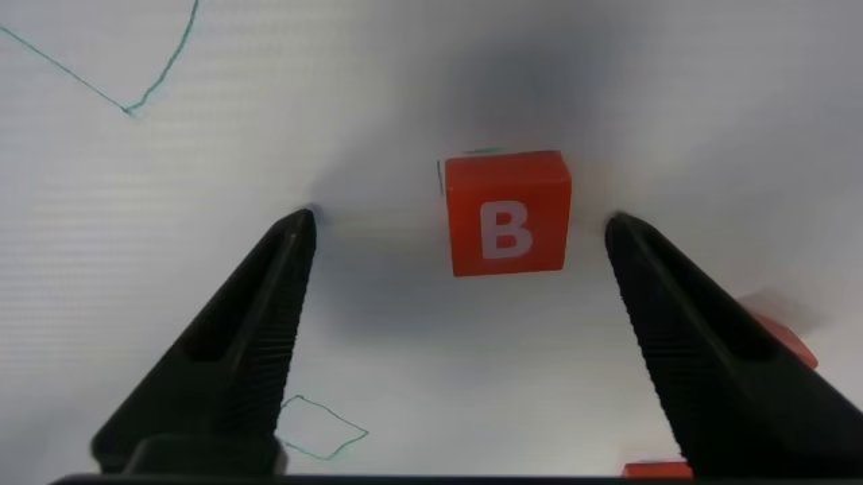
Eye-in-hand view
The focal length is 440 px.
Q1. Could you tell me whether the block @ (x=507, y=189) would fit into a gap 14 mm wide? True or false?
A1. False.

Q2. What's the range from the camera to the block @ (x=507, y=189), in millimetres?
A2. About 103 mm.

